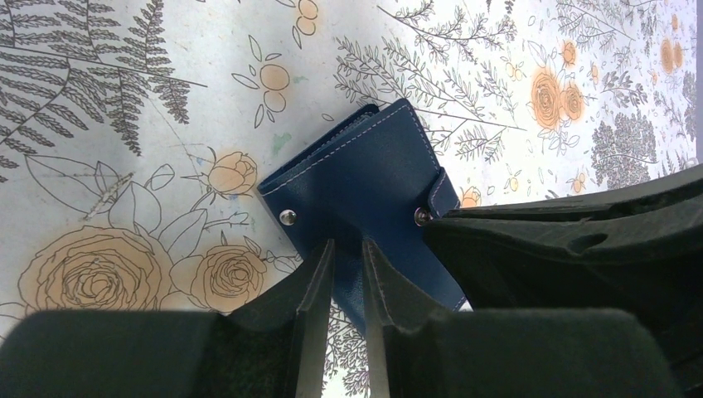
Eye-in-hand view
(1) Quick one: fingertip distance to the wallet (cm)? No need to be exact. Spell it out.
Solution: Two centimetres.
